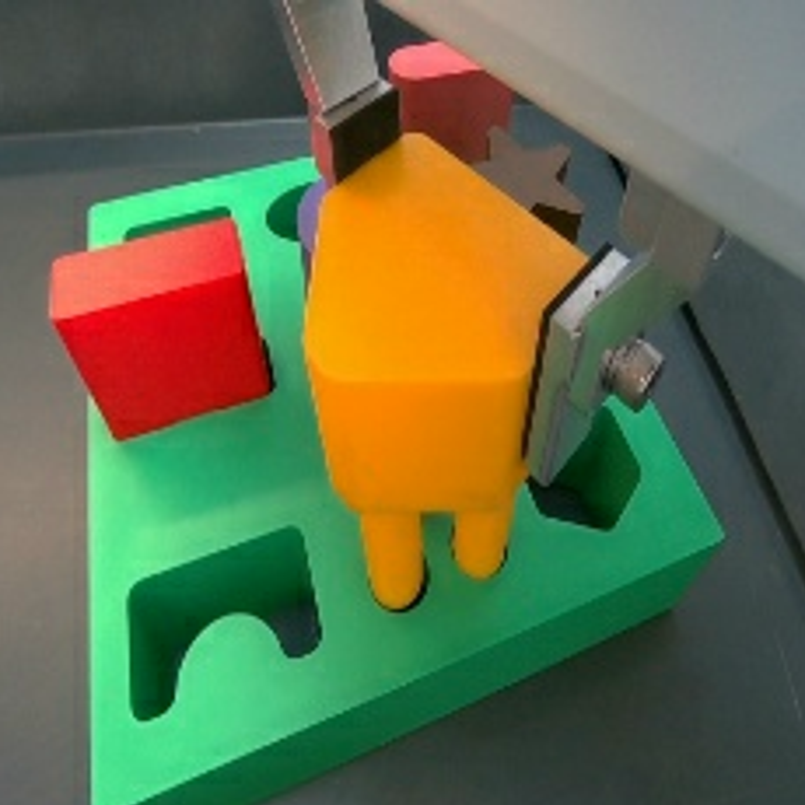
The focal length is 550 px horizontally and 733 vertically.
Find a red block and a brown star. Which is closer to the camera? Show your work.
Red block: at (162, 330), depth ≈ 19.3 cm
Brown star: at (533, 180), depth ≈ 22.2 cm
Comparison: 19.3 < 22.2
Answer: red block
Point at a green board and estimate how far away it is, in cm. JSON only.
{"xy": [243, 652], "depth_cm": 18.2}
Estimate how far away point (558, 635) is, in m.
0.208
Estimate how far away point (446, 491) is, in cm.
12.8
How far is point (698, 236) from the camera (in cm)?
8.2
